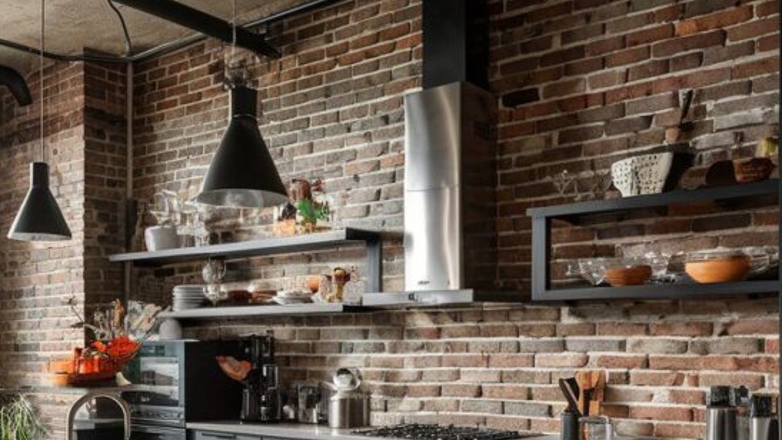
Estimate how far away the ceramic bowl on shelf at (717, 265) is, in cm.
356.8
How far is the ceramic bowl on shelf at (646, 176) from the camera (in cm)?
378.9
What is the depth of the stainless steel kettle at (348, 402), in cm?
493.0
